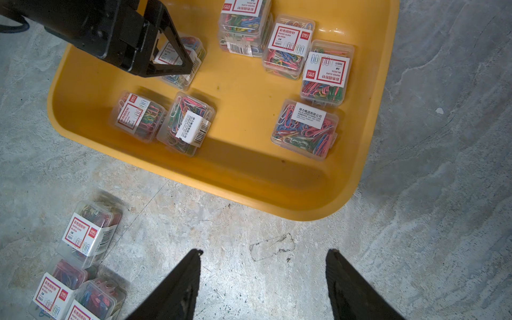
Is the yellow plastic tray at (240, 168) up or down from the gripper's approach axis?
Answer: Move the gripper down.
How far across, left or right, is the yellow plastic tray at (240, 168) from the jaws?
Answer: About 1.1 inches to the left, I think.
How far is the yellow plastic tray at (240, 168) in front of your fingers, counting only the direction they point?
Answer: It's 5.7 inches.
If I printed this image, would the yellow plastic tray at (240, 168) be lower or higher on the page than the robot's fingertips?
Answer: The yellow plastic tray at (240, 168) is higher in the image.
